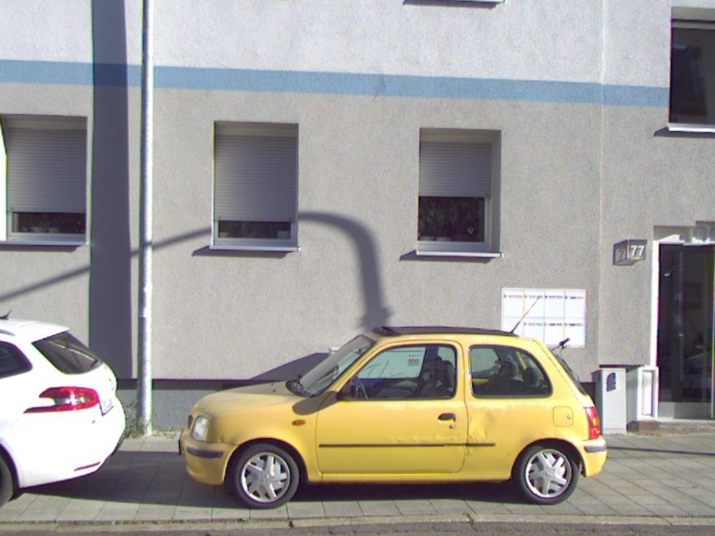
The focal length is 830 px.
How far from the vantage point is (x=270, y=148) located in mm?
10520

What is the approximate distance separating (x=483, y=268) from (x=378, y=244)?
1.35 metres

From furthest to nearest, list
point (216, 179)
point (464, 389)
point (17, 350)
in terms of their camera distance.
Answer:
1. point (216, 179)
2. point (464, 389)
3. point (17, 350)

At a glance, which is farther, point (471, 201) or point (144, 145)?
point (471, 201)

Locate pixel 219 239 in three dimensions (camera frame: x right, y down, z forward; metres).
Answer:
(-1.74, -0.34, 10.41)

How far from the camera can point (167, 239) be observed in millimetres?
9908

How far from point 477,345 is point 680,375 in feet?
25.0

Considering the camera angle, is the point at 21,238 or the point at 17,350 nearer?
the point at 17,350

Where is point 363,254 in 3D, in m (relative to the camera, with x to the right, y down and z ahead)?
(0.06, -0.15, 10.22)

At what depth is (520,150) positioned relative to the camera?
10.5 m

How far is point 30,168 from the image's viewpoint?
10101mm

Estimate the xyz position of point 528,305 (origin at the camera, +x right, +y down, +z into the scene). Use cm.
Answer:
(210, 45, 1047)

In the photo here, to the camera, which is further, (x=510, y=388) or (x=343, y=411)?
(x=510, y=388)

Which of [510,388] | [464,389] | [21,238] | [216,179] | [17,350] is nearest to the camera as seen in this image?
[17,350]

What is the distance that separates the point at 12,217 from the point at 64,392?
178 inches

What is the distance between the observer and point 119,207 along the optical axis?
986 cm

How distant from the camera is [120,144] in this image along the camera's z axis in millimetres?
9921

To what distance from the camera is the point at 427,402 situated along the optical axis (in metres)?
6.79

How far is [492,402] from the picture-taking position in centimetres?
687

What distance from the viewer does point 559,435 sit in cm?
692

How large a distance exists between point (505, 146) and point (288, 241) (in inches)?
114

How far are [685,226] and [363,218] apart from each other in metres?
4.21

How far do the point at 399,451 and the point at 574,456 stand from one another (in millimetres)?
1481
